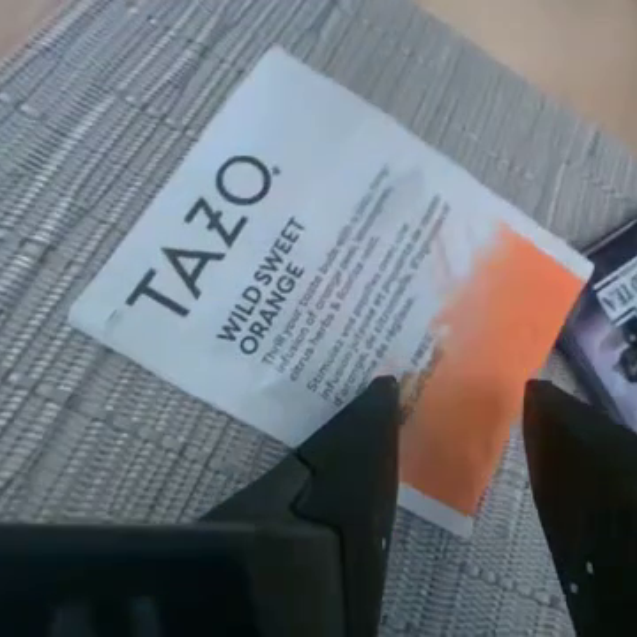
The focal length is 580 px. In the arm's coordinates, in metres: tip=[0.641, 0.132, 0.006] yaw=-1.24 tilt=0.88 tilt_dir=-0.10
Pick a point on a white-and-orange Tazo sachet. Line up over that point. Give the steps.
White-and-orange Tazo sachet: pixel (335, 283)
Going straight down, the gripper lands at: (452, 417)
Error right in the picture ≈ -0.027 m
Error up in the picture ≈ 0.021 m
Picture right, in the arm's axes = (cos(yaw), sin(yaw)) = (cos(-1.24), sin(-1.24)) = (0.325, -0.946)
Picture up, in the arm's axes = (-sin(yaw), cos(yaw)) = (0.946, 0.325)
Move = error right × picture right + error up × picture up = -0.027 × (0.325, -0.946) + 0.021 × (0.946, 0.325) = (0.011, 0.032) m
Target = tip + move = (0.641, 0.132) + (0.011, 0.032) = (0.652, 0.164) m
Length of the move = √(0.011² + 0.032²) = 0.034 m
Lined up to begin with (within 0.02 m)? 0.034 ≥ 0.02, so no
